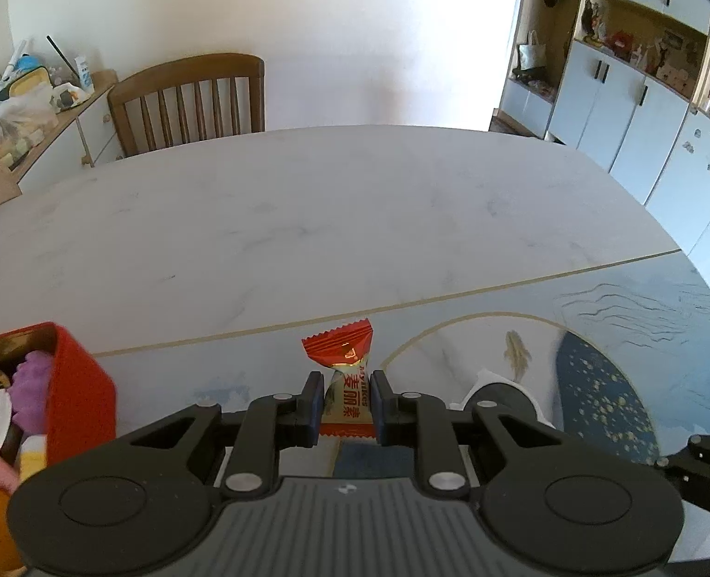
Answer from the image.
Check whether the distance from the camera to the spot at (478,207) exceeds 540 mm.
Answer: no
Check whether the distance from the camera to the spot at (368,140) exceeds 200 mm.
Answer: yes
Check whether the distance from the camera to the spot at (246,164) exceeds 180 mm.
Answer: yes
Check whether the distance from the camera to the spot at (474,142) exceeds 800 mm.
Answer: no
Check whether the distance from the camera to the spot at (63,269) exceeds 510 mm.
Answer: no
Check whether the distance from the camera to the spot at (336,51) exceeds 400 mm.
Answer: yes
